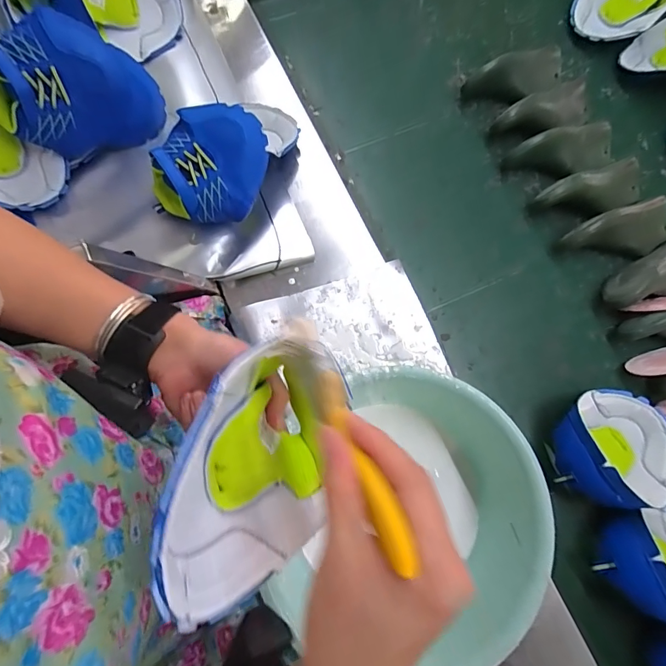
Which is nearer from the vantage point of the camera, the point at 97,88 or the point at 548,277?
the point at 97,88

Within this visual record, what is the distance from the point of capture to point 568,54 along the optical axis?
29.53 inches

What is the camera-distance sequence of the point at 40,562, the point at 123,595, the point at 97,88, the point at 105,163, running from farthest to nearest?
the point at 105,163 > the point at 97,88 > the point at 123,595 > the point at 40,562

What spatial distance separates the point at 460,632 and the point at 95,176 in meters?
0.76

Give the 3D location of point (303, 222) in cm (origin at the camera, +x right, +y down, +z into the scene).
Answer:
(-4.5, -16.9, 60.8)

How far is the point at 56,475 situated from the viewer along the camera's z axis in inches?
7.85

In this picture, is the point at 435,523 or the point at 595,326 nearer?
the point at 435,523

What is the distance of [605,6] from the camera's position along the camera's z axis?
758 mm

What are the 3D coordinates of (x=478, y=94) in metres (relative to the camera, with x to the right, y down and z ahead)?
(0.256, -0.420, 0.701)

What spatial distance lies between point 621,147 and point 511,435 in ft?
1.94

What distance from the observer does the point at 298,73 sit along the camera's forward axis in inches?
28.63

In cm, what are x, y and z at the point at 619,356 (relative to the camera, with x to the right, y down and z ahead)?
(44.1, 3.6, 61.4)

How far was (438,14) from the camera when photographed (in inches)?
30.34

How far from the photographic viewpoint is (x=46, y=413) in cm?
21.2

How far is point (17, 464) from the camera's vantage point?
0.593 feet

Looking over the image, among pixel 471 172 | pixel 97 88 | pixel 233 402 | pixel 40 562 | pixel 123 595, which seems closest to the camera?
pixel 40 562

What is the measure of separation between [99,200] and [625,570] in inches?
33.88

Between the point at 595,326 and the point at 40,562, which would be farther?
the point at 595,326

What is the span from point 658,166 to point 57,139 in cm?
96.5

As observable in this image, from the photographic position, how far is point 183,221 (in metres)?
0.58

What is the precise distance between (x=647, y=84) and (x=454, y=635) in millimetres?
937

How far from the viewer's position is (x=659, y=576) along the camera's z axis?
459mm

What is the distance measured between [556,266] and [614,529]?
1.262ft
